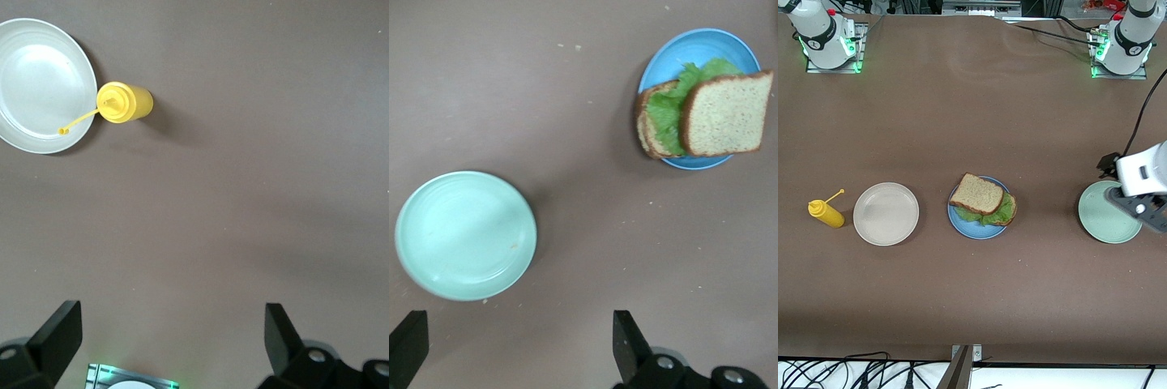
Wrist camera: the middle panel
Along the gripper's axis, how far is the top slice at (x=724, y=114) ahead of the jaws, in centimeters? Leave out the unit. 27.0
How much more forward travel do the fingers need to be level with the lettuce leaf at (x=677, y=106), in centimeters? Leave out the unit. 27.3
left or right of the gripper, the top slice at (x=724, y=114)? right
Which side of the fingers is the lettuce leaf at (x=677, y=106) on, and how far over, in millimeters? 193 to the right
